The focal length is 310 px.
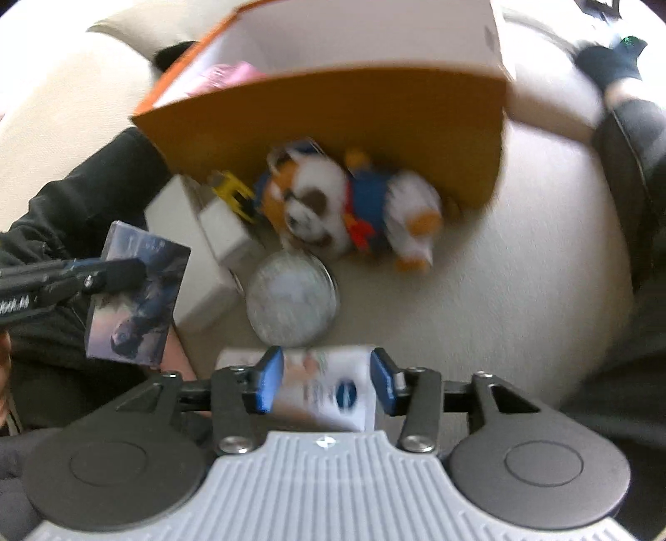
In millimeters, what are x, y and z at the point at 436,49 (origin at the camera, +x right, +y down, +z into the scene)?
(121, -269, 269)

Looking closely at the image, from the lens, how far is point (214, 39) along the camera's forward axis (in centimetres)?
27.3

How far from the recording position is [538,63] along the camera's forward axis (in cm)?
24.9

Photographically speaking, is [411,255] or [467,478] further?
[411,255]

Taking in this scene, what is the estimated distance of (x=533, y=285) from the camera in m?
0.179

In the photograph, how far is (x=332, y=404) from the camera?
19.2 centimetres

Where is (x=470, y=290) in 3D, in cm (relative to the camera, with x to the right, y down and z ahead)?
(9.1, 0.3, 19.0)

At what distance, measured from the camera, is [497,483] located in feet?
0.142

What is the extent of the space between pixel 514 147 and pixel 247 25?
35.7cm

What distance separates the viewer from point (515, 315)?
0.177m

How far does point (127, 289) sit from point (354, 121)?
173mm

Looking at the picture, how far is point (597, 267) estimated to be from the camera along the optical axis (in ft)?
0.540

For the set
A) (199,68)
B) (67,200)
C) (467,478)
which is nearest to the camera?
(467,478)

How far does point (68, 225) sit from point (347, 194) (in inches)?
11.68

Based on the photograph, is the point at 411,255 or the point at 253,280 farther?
the point at 253,280

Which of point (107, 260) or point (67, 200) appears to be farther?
point (67, 200)

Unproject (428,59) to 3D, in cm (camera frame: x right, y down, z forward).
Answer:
(11.4, -26.3, 28.3)

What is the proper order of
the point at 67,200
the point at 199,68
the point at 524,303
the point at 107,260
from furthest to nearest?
the point at 199,68, the point at 67,200, the point at 524,303, the point at 107,260

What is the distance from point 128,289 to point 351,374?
152mm

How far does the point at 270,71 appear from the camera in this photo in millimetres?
374

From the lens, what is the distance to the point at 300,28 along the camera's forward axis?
292 millimetres

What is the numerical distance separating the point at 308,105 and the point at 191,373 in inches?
8.79

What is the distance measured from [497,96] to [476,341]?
0.142 m
